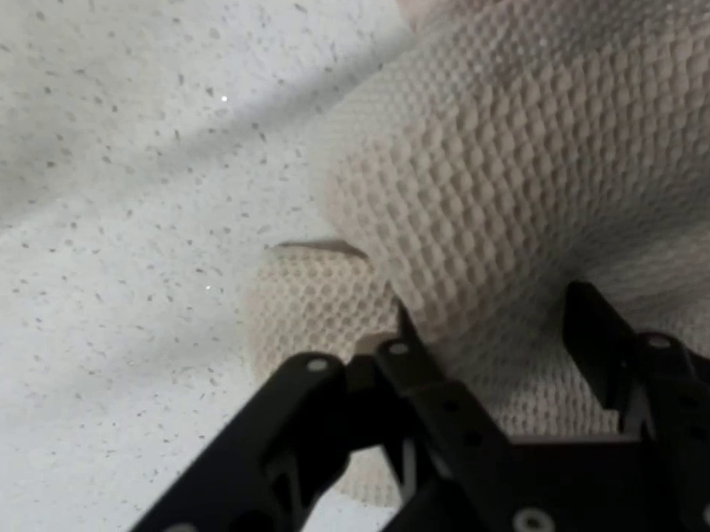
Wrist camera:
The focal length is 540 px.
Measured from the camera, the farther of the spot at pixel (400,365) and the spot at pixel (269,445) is the spot at pixel (400,365).
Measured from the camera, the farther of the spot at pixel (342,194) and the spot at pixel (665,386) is the spot at pixel (342,194).
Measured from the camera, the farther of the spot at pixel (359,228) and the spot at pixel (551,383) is the spot at pixel (551,383).
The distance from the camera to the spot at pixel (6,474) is 0.284 m.
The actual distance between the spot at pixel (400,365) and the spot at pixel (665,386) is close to 0.053 m.
